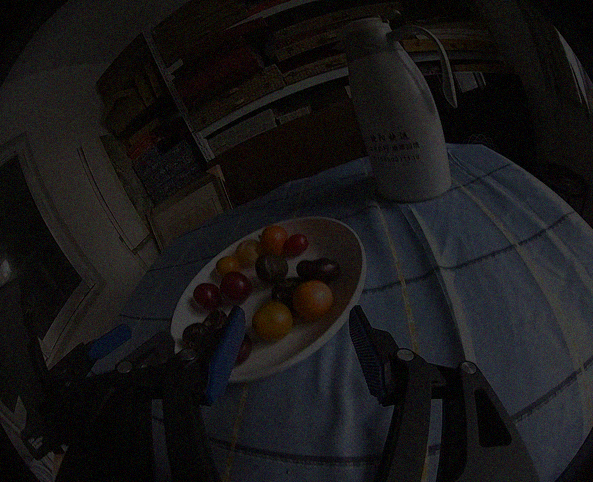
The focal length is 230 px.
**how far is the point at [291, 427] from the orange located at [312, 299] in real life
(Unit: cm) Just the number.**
11.5

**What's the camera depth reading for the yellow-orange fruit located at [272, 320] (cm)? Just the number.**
19.5

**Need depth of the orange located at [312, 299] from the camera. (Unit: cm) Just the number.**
20.0

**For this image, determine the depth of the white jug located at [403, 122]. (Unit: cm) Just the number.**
25.1

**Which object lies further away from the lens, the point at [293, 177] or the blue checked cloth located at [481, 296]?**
point at [293, 177]

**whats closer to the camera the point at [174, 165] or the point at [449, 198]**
point at [449, 198]

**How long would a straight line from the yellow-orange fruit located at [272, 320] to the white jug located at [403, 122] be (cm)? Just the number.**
29.5

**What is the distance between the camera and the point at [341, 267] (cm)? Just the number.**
25.5

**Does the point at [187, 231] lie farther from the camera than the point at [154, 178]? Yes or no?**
no

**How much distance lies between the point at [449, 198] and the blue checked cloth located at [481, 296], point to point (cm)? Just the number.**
19.0

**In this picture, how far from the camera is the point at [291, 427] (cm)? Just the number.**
14.4

